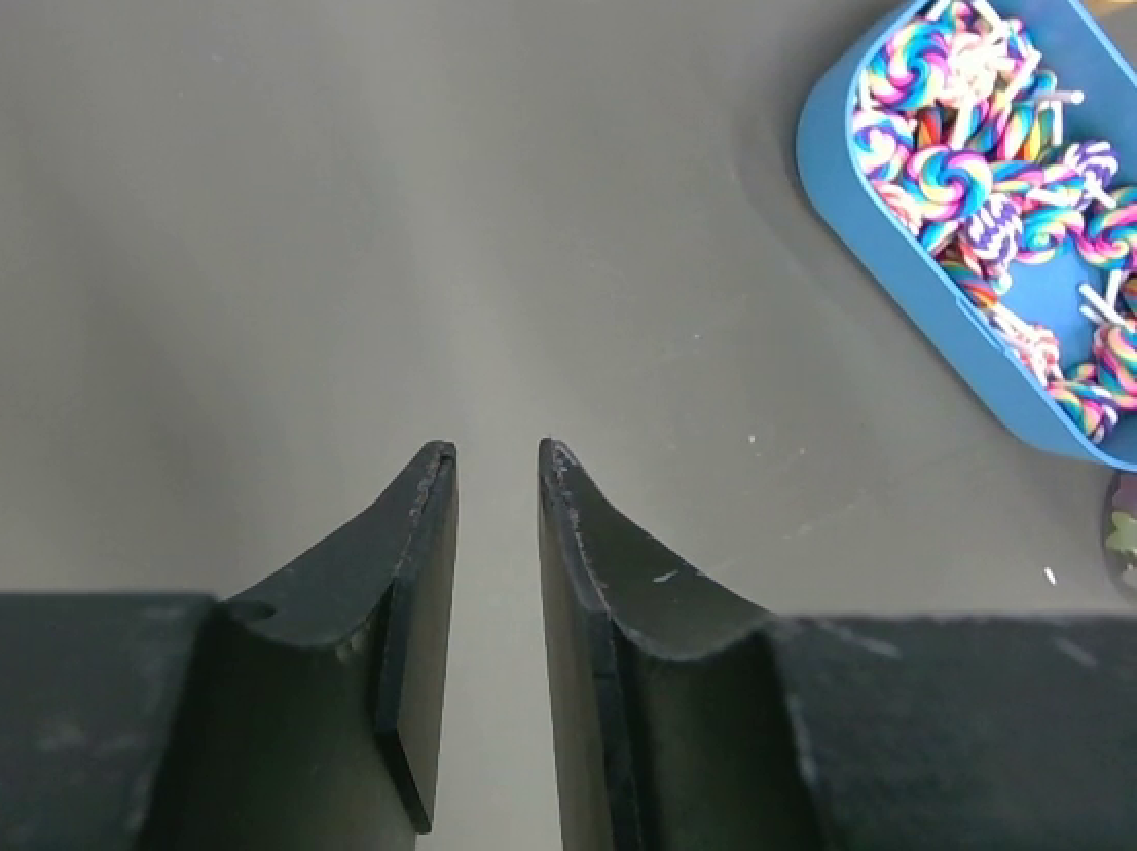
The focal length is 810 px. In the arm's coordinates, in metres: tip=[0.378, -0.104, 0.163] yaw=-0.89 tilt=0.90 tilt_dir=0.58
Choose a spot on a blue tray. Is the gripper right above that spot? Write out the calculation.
Blue tray: at (1070, 40)
Spot straight below the gripper: (449, 419)
Offset right in the image ≈ 0.216 m
Offset up in the image ≈ 0.134 m
Image right, in the arm's axes = (cos(yaw), sin(yaw)) = (cos(-0.89), sin(-0.89)) = (0.629, -0.777)
Image up, in the arm's axes = (-sin(yaw), cos(yaw)) = (0.777, 0.629)
Move = offset right × image right + offset up × image up = 0.216 × (0.629, -0.777) + 0.134 × (0.777, 0.629) = (0.240, -0.084) m
Target = tip + move = (0.378, -0.104) + (0.240, -0.084) = (0.618, -0.188) m
Length of the move = √(0.240² + (-0.084)²) = 0.254 m
Lined up (within 0.02 m)? 0.254 ≥ 0.02, so no
